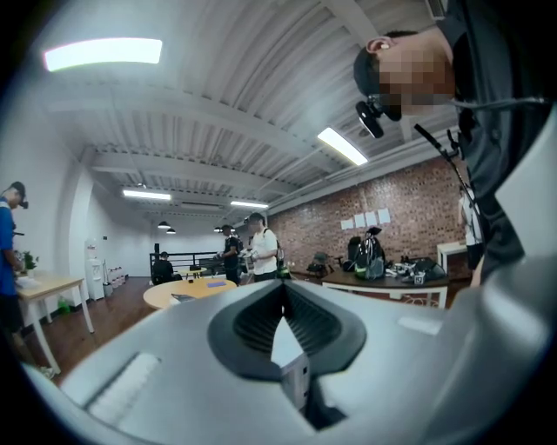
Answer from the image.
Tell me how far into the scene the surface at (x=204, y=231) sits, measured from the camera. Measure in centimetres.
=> 439 cm
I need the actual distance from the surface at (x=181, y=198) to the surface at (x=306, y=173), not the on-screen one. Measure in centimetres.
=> 372 cm
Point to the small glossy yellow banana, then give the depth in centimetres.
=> This photo doesn't show any small glossy yellow banana.
